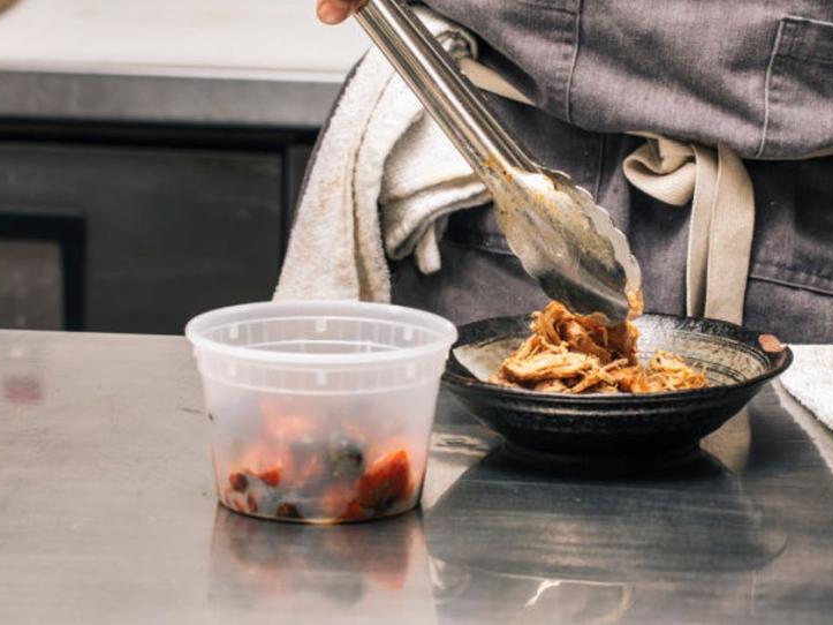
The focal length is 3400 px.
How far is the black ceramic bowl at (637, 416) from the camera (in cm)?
153.1
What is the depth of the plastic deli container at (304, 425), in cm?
149.1
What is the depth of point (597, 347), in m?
1.584
